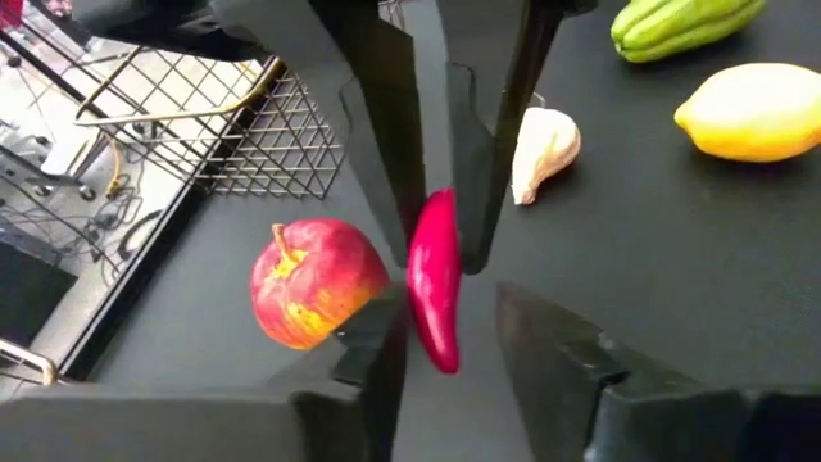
To centre the white garlic bulb near (548, 146) in a zoomed-in view, which direction should the image itself be dragged, right or left?
A) right
B) left
B) left
When the wrist drifts left in the image from above the lemon near (748, 117), is it going away from or toward the red apple near (317, 275)?
A) away from
B) toward
B) toward
With a gradient filter shading the lower part of the frame, which of the white garlic bulb near (548, 146) or the red apple near (317, 275) receives heavier shading?
A) the red apple
B) the white garlic bulb
A) the red apple
Sweeping a vertical line from the image's left edge toward its right, would it reach the lemon near (748, 117) before the red pepper near (434, 265)?
A) no
B) yes
A) no
Someone behind the camera has a finger on the white garlic bulb near (548, 146). Should I tell them to slide it left or right to reach the red apple near (317, 275)?
A) right
B) left
B) left
If the two objects were slid sideways until they lined up along the camera's line of sight, which would be blocked from view, the lemon near (748, 117) or the red pepper near (434, 265)?
A) the red pepper
B) the lemon
B) the lemon
